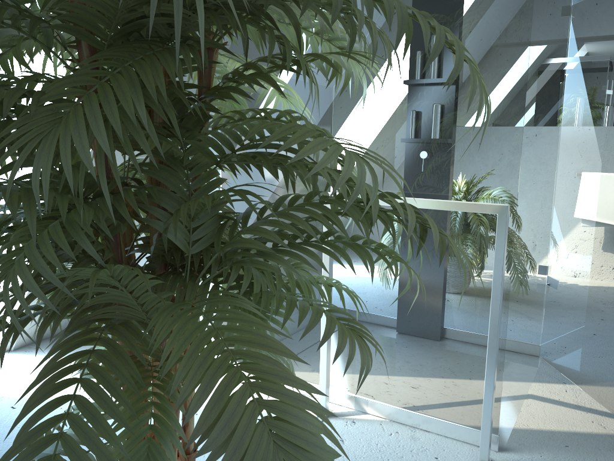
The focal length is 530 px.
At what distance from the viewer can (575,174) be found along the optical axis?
2.38 meters

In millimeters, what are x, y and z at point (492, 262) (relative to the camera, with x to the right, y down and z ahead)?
(615, 106, 1761)

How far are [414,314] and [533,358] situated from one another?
43.5 inches

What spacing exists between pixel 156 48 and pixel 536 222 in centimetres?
229

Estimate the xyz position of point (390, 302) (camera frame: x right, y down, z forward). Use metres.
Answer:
(0.31, 0.27, 1.97)

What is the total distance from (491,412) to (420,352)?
33 cm

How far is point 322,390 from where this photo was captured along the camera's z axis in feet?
6.62

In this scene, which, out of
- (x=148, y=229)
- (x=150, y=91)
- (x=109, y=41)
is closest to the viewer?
(x=150, y=91)

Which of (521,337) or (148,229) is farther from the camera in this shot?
(521,337)

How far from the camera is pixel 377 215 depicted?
31.4 inches

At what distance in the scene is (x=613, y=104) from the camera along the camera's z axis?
6.96 ft

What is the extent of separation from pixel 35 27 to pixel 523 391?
2.28 meters

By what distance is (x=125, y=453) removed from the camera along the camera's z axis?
67 centimetres

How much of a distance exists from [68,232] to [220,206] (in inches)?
8.8

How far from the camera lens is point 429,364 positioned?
6.30ft

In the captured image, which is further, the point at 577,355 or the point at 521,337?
the point at 521,337

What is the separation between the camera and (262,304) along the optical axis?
80 cm

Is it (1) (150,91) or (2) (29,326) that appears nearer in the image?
(1) (150,91)

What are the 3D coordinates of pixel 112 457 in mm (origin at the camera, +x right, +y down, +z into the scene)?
(-232, 270, 634)

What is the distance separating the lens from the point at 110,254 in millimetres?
767

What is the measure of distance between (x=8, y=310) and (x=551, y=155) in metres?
2.49

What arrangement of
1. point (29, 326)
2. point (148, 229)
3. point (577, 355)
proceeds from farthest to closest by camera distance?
point (29, 326)
point (577, 355)
point (148, 229)

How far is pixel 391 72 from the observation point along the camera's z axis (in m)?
1.86
